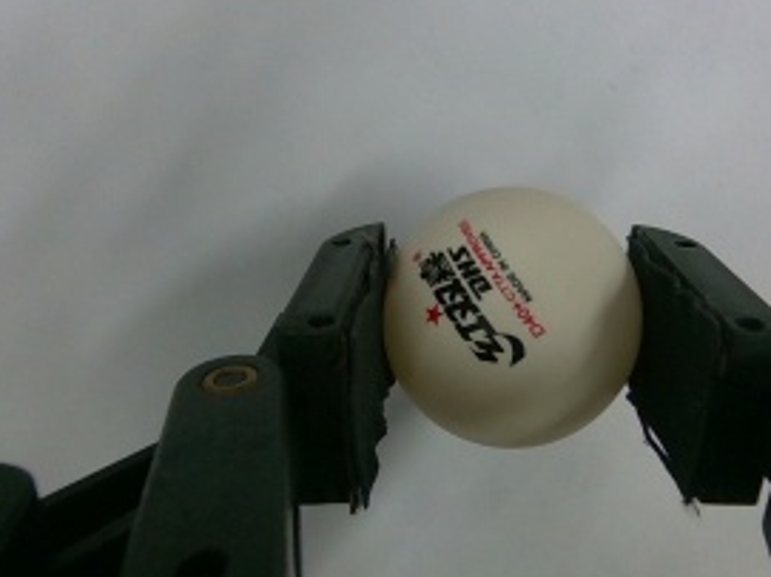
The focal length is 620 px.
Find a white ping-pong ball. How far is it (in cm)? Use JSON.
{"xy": [513, 302], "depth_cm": 7.3}
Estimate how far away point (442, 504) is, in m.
0.14
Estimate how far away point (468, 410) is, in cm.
7.5
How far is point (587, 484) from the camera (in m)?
0.14
